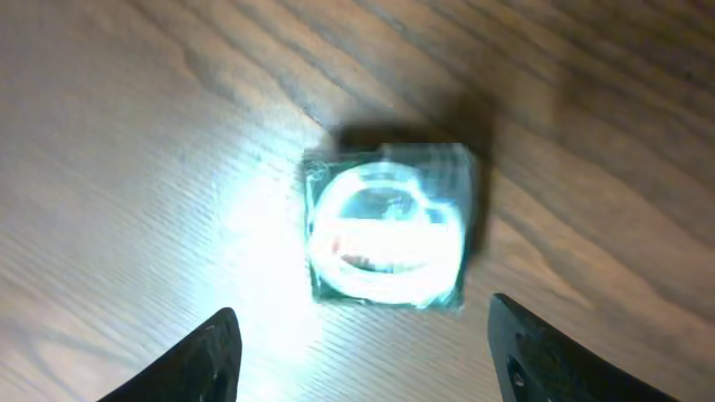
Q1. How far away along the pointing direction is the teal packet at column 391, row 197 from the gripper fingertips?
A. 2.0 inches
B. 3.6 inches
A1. A

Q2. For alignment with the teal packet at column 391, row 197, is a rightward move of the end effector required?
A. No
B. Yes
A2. B

